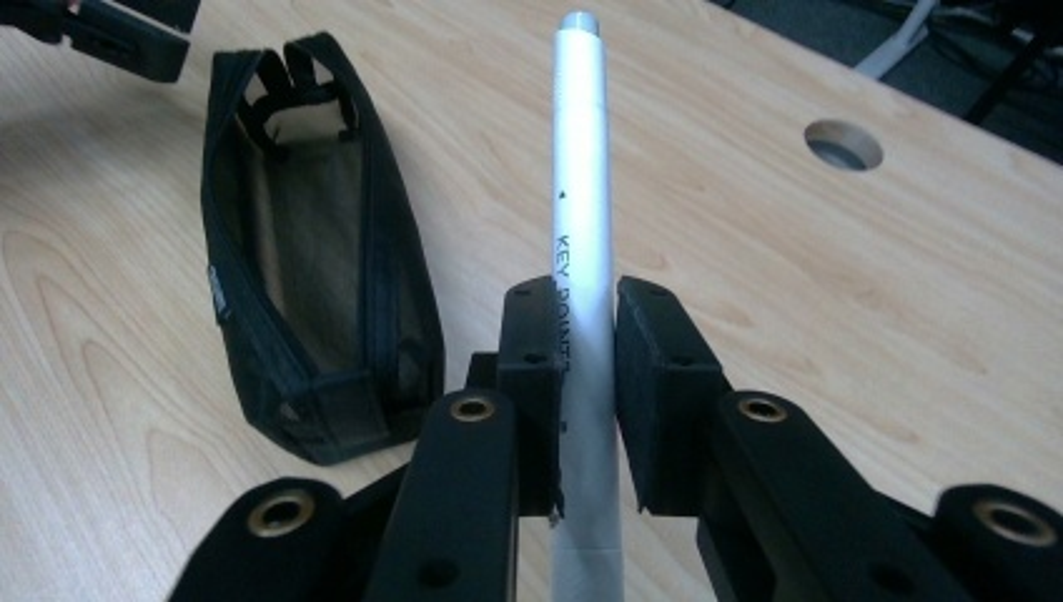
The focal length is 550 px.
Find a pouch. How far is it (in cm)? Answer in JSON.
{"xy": [327, 312], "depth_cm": 25.2}
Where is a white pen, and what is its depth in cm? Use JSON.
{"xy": [587, 558], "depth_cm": 8.8}
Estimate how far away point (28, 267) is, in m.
0.261
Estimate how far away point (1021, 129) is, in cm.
130.7
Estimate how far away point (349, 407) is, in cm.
16.7
